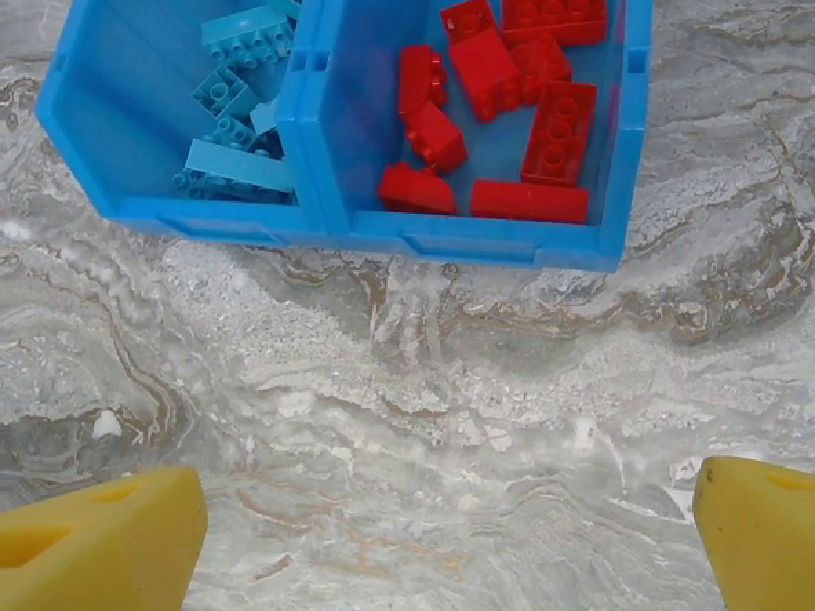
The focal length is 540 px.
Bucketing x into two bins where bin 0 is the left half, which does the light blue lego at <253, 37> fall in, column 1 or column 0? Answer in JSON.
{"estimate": "column 0"}

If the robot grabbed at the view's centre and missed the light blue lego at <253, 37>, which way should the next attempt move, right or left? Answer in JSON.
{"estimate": "left"}

